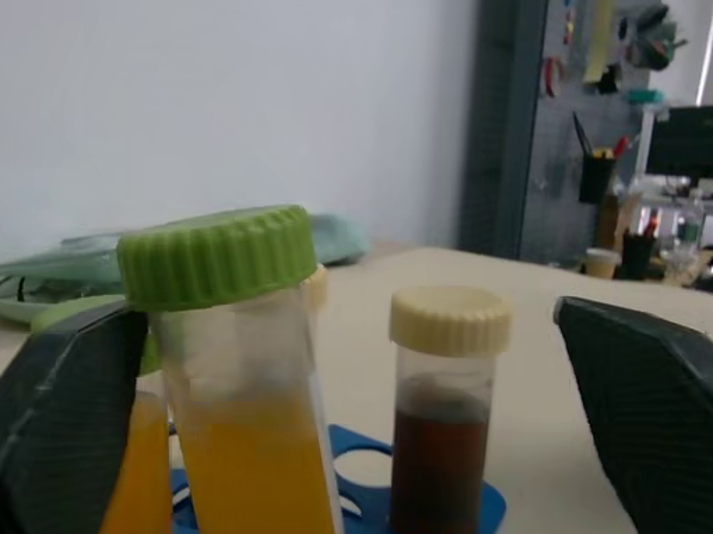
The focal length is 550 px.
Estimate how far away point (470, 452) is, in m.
0.16
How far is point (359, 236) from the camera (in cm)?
75.5
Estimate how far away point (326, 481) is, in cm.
10.2
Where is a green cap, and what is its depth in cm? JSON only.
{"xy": [232, 256], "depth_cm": 8.0}
